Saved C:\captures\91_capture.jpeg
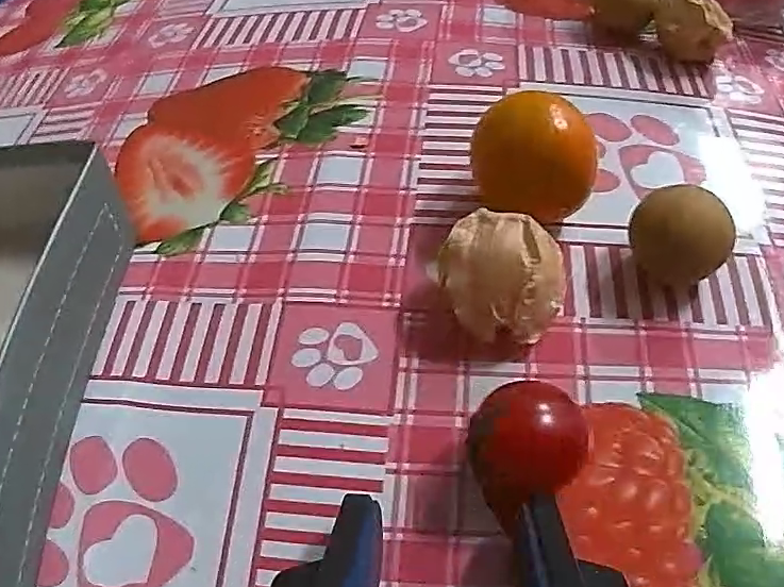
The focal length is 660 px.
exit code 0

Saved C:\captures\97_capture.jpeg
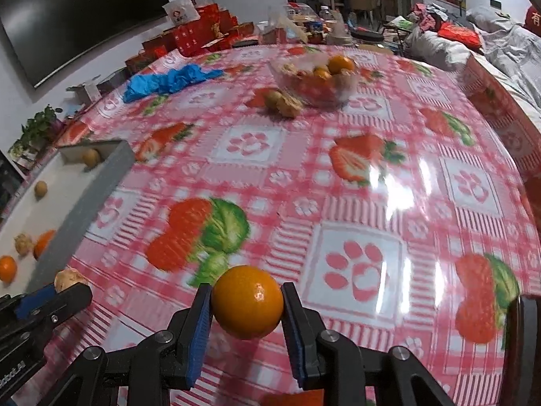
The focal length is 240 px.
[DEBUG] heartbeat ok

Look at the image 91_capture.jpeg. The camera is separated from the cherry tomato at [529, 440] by 0.119 metres.
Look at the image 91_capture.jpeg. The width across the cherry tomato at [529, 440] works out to 0.024 metres.
